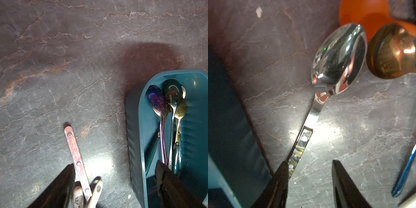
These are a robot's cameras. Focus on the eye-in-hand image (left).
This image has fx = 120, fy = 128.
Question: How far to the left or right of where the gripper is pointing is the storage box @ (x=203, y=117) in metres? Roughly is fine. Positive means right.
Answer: +0.17

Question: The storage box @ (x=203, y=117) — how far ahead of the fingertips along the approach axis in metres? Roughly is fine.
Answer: 0.13

